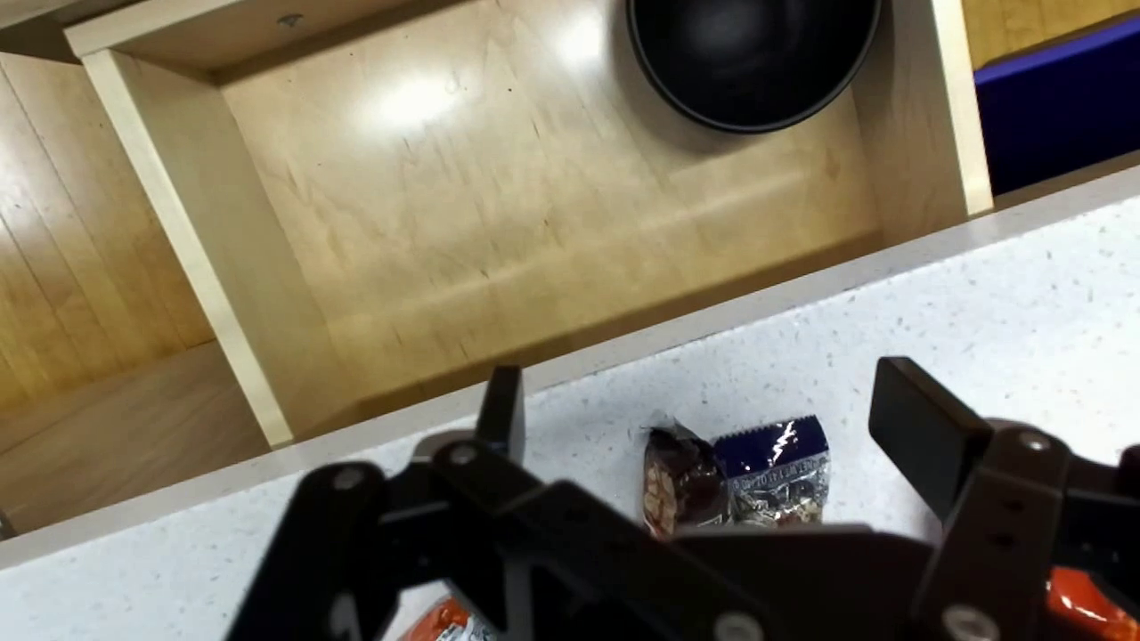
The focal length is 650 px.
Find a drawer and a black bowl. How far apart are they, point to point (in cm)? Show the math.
Drawer: at (534, 205), depth: about 38.6 cm
Black bowl: at (757, 89), depth: about 34.9 cm
Offset across the image: about 13.4 cm
Depth offset = 38.6 - 34.9 = 3.7 cm
Total distance = sqrt(offset across the image^2 + depth offset^2) = sqrt(13.4^2 + 3.7^2) = 13.9 cm
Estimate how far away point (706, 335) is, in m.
0.252
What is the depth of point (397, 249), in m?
0.389
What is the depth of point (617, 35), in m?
0.364
